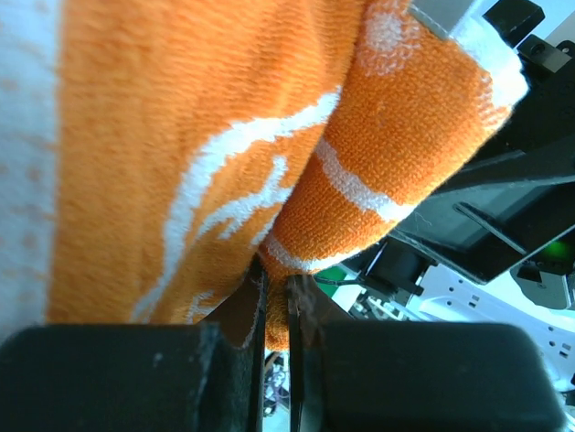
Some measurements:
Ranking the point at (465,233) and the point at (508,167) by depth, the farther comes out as the point at (465,233).
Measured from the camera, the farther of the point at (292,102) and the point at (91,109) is the point at (292,102).
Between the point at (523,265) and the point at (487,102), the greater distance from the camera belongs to the point at (523,265).
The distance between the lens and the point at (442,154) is four inches.
